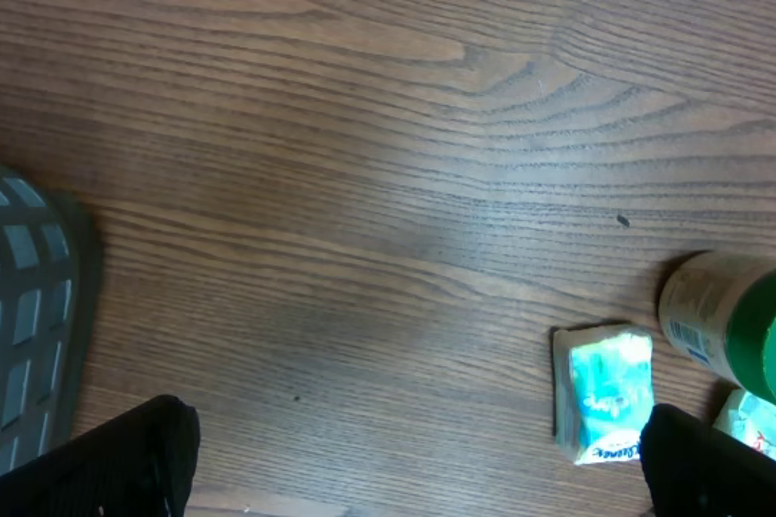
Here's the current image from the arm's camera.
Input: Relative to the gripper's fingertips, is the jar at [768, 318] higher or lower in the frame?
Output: Higher
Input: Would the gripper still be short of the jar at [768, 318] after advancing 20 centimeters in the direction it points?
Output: No
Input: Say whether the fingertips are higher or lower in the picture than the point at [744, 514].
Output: Higher
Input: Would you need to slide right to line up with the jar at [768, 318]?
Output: Yes
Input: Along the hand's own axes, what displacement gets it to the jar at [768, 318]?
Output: 15.2 centimeters right / 3.8 centimeters down / 9.7 centimeters forward
